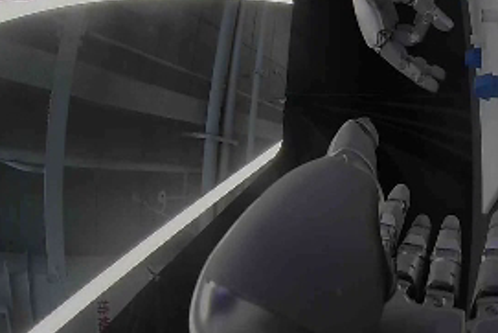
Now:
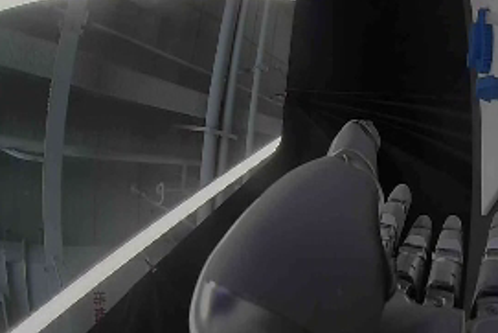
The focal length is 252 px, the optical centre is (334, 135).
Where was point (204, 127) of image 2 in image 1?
[205, 134]
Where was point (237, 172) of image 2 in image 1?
[239, 177]
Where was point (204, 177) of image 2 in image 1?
[206, 184]
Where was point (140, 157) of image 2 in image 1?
[141, 165]
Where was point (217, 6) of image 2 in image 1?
[215, 13]
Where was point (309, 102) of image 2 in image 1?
[309, 105]
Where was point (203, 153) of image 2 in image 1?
[204, 160]
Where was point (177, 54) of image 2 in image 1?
[176, 61]
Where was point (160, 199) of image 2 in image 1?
[162, 207]
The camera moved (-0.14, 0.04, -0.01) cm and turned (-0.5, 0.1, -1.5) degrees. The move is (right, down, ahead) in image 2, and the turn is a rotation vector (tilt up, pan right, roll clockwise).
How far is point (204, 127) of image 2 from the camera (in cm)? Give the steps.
In image 1: (205, 134)
Lens distortion: too large to triangulate
Depth ≈ 212.0 cm
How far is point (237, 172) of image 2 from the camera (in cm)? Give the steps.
In image 1: (239, 177)
Lens distortion: too large to triangulate
Depth ≈ 173.5 cm
